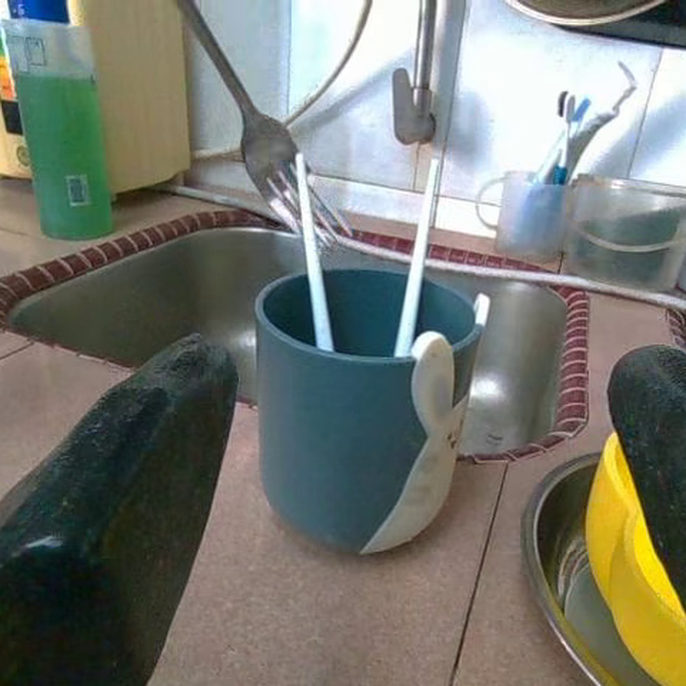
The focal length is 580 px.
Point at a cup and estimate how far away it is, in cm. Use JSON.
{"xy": [355, 409], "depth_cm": 18.6}
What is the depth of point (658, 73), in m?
0.54
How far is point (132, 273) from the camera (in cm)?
53.8
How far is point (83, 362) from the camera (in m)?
0.34
